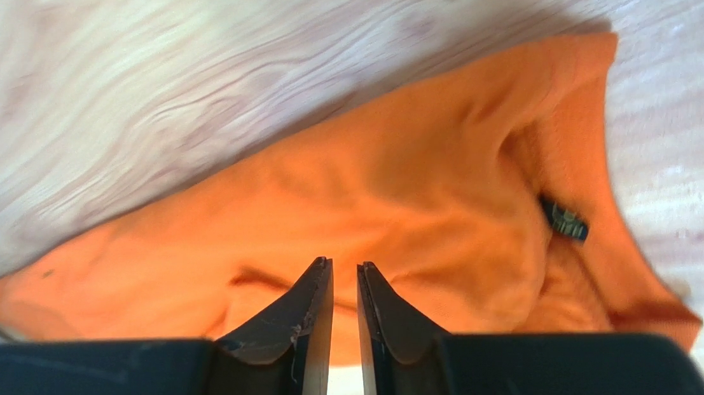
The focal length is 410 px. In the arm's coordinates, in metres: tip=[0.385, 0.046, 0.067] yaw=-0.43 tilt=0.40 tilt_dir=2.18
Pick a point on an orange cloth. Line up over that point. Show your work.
Orange cloth: at (402, 187)
Going straight down, the gripper lands at: (371, 210)
Error right in the image ≈ 0.012 m
Error up in the image ≈ 0.013 m
Image right, in the arm's axes = (cos(yaw), sin(yaw)) = (cos(-0.43), sin(-0.43)) = (0.909, -0.417)
Image up, in the arm's axes = (-sin(yaw), cos(yaw)) = (0.417, 0.909)
Move = error right · image right + error up · image up = 0.012 · (0.909, -0.417) + 0.013 · (0.417, 0.909) = (0.016, 0.007) m
Target = tip + move = (0.385, 0.046) + (0.016, 0.007) = (0.401, 0.053) m
Length of the move = √(0.016² + 0.007²) = 0.017 m
Already lined up (within 0.02 m)? 0.017 < 0.02, so yes
